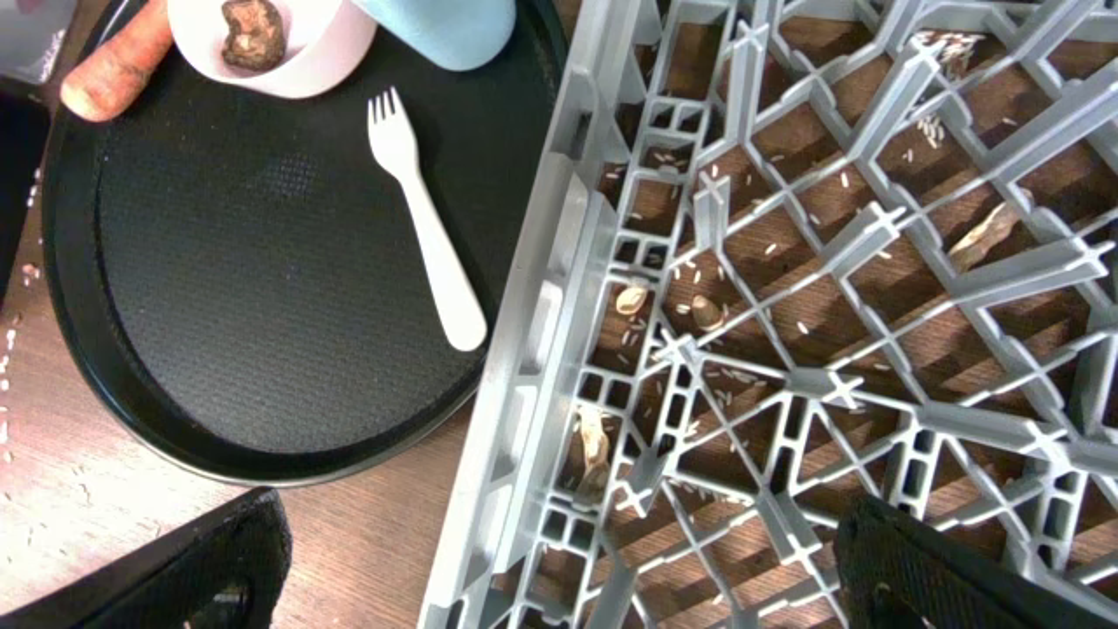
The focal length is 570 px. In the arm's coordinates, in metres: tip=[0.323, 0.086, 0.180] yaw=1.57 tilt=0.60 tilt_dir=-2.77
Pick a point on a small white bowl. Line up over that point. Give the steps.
Small white bowl: at (327, 27)
Going straight down, the gripper lands at: (648, 436)
Error right in the image ≈ -0.158 m
Error up in the image ≈ 0.207 m
Image right, in the arm's axes = (cos(yaw), sin(yaw)) = (cos(1.57), sin(1.57)) = (0.001, 1.000)
Image up, in the arm's axes = (-sin(yaw), cos(yaw)) = (-1.000, 0.001)
Move = error right · image right + error up · image up = -0.158 · (0.001, 1.000) + 0.207 · (-1.000, 0.001) = (-0.207, -0.158) m
Target = tip + move = (0.323, 0.086) + (-0.207, -0.158) = (0.116, -0.072) m
Distance to move = √((-0.207)² + (-0.158)²) = 0.260 m
Lined up before moving (within 0.02 m)? 0.260 ≥ 0.02, so no
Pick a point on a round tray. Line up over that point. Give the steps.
Round tray: at (266, 357)
Going straight down, the gripper lands at: (648, 436)
Error right in the image ≈ -0.222 m
Error up in the image ≈ 0.038 m
Image right, in the arm's axes = (cos(yaw), sin(yaw)) = (cos(1.57), sin(1.57)) = (0.001, 1.000)
Image up, in the arm's axes = (-sin(yaw), cos(yaw)) = (-1.000, 0.001)
Move = error right · image right + error up · image up = -0.222 · (0.001, 1.000) + 0.038 · (-1.000, 0.001) = (-0.038, -0.222) m
Target = tip + move = (0.323, 0.086) + (-0.038, -0.222) = (0.285, -0.136) m
Distance to move = √((-0.038)² + (-0.222)²) = 0.225 m
Lined up before moving (within 0.02 m)? 0.225 ≥ 0.02, so no
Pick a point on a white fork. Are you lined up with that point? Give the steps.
White fork: at (390, 128)
Going straight down, the gripper lands at: (648, 436)
Error right in the image ≈ -0.138 m
Error up in the image ≈ 0.164 m
Image right, in the arm's axes = (cos(yaw), sin(yaw)) = (cos(1.57), sin(1.57)) = (0.001, 1.000)
Image up, in the arm's axes = (-sin(yaw), cos(yaw)) = (-1.000, 0.001)
Move = error right · image right + error up · image up = -0.138 · (0.001, 1.000) + 0.164 · (-1.000, 0.001) = (-0.164, -0.138) m
Target = tip + move = (0.323, 0.086) + (-0.164, -0.138) = (0.159, -0.052) m
Distance to move = √((-0.164)² + (-0.138)²) = 0.214 m
Lined up (within 0.02 m)? 0.214 ≥ 0.02, so no
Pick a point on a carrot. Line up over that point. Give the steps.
Carrot: at (107, 81)
Going straight down, the gripper lands at: (648, 436)
Error right in the image ≈ -0.334 m
Error up in the image ≈ 0.213 m
Image right, in the arm's axes = (cos(yaw), sin(yaw)) = (cos(1.57), sin(1.57)) = (0.001, 1.000)
Image up, in the arm's axes = (-sin(yaw), cos(yaw)) = (-1.000, 0.001)
Move = error right · image right + error up · image up = -0.334 · (0.001, 1.000) + 0.213 · (-1.000, 0.001) = (-0.213, -0.334) m
Target = tip + move = (0.323, 0.086) + (-0.213, -0.334) = (0.110, -0.248) m
Distance to move = √((-0.213)² + (-0.334)²) = 0.396 m
Lined up before moving (within 0.02 m)? 0.396 ≥ 0.02, so no
